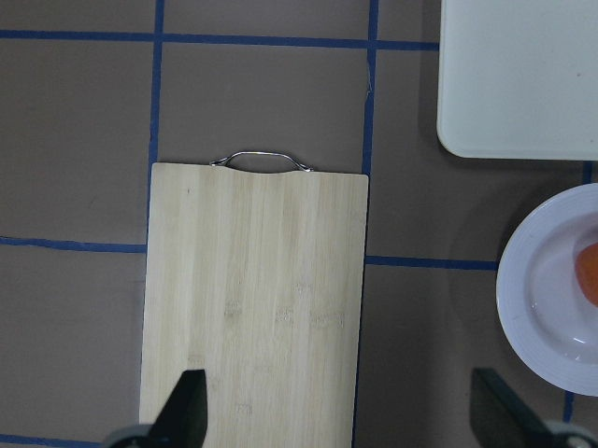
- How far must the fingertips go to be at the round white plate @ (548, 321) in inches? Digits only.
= 16
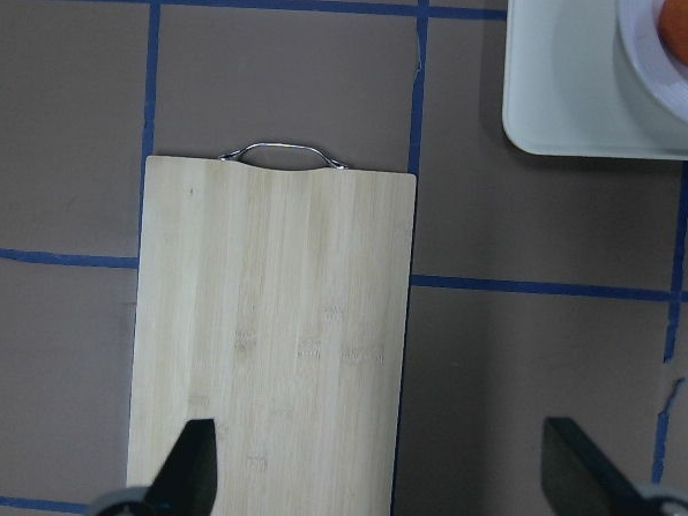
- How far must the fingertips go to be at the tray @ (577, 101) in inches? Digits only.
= 16
